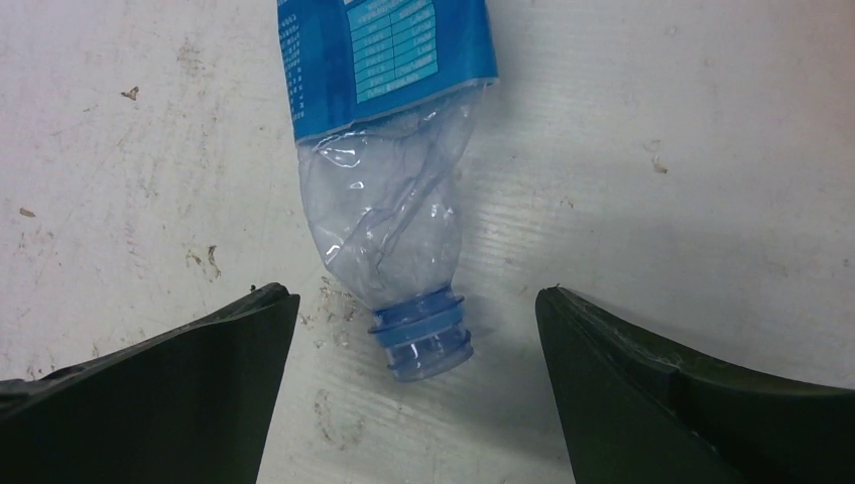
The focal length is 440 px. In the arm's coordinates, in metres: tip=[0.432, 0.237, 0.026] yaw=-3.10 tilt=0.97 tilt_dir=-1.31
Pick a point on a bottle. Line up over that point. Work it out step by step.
Bottle: at (381, 207)
Where the gripper would land: (415, 295)
Error right in the picture ≈ -0.008 m
Error up in the picture ≈ 0.029 m
Picture right, in the arm's axes = (cos(yaw), sin(yaw)) = (cos(-3.10), sin(-3.10)) = (-0.999, -0.042)
Picture up, in the arm's axes = (-sin(yaw), cos(yaw)) = (0.042, -0.999)
Move = error right * picture right + error up * picture up = -0.008 * (-0.999, -0.042) + 0.029 * (0.042, -0.999) = (0.009, -0.029) m
Target = tip + move = (0.432, 0.237) + (0.009, -0.029) = (0.441, 0.208) m
Length of the move = sqrt(0.009^2 + (-0.029)^2) = 0.030 m
Already lined up (within 0.02 m)? 0.030 >= 0.02, so no
